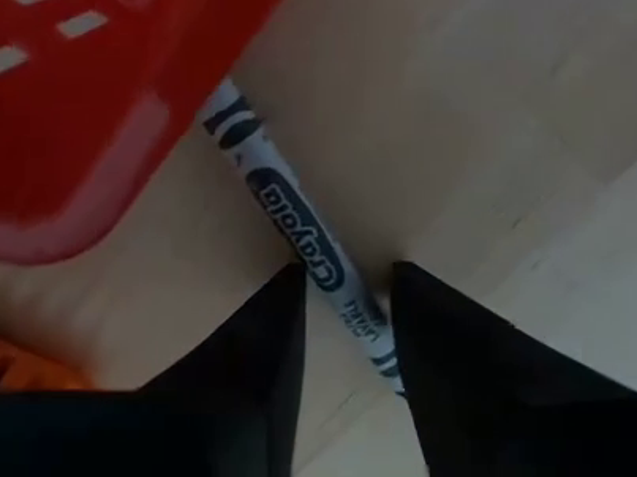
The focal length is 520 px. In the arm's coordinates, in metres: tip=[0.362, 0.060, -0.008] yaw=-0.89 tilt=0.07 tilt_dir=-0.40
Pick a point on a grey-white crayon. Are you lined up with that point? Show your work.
Grey-white crayon: pixel (297, 231)
Going straight down, the gripper lands at: (347, 281)
Gap right in the image ≈ -0.011 m
Gap up in the image ≈ 0.012 m
Image right, in the arm's axes = (cos(yaw), sin(yaw)) = (cos(-0.89), sin(-0.89)) = (0.629, -0.777)
Image up, in the arm's axes = (-sin(yaw), cos(yaw)) = (0.777, 0.629)
Move = gap right × image right + gap up × image up = -0.011 × (0.629, -0.777) + 0.012 × (0.777, 0.629) = (0.002, 0.016) m
Goal = tip + move = (0.362, 0.060) + (0.002, 0.016) = (0.364, 0.076) m
Distance to move = √(0.002² + 0.016²) = 0.016 m
Lined up (within 0.02 m)? 0.016 < 0.02, so yes
